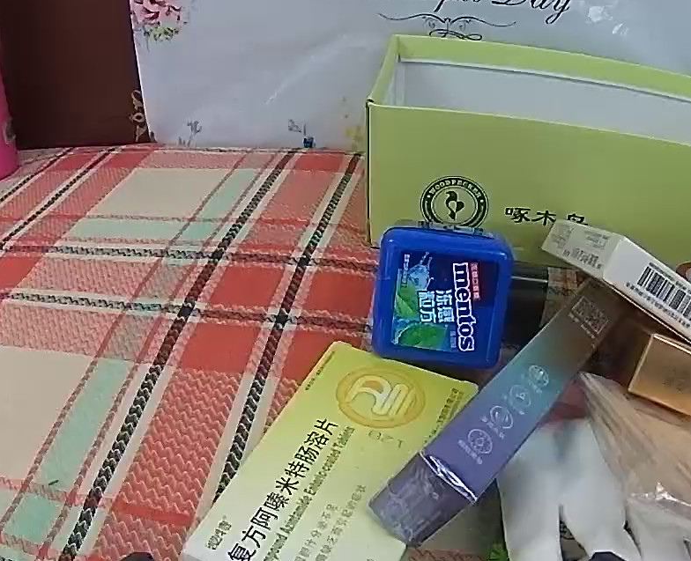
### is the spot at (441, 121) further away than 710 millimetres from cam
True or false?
false

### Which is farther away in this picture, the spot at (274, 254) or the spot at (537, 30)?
The spot at (537, 30) is deeper.

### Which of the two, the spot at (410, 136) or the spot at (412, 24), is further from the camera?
The spot at (412, 24) is deeper.

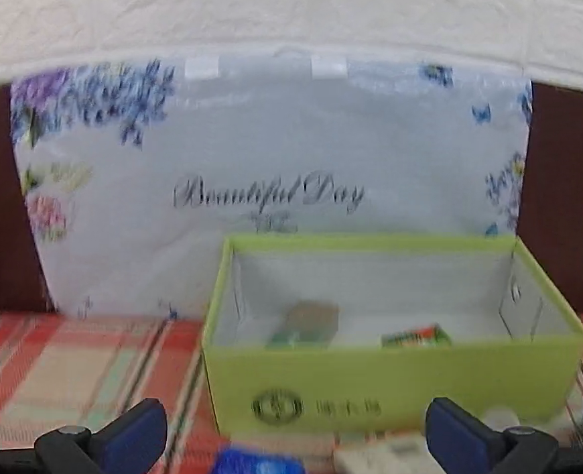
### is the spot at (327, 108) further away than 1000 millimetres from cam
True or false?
false

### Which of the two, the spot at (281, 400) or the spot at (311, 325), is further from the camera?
The spot at (311, 325) is deeper.

